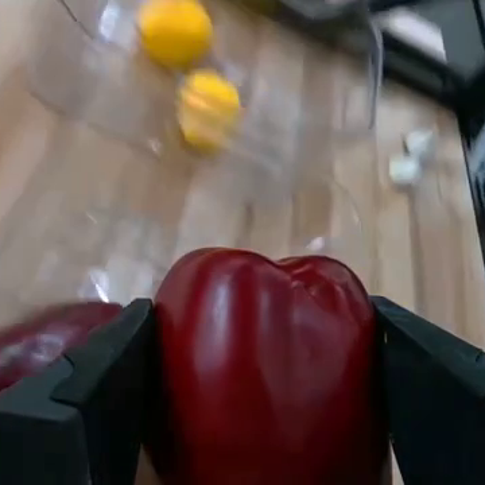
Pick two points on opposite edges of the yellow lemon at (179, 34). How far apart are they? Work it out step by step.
Actual size ≈ 6.1 cm
Edge pixels: (140, 34), (212, 34)
Apparent size = 212 - 140 = 72 px
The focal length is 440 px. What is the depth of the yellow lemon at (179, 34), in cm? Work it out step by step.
Depth = focal length × actual size / apparent size = 440 × 6.1 / 72 = 37.3 cm
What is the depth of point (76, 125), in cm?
33.0
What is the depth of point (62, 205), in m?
0.298
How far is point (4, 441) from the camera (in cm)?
4.2
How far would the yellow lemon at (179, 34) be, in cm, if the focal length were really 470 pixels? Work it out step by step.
Depth = focal length × actual size / apparent size = 470 × 6.1 / 72 = 39.8 cm
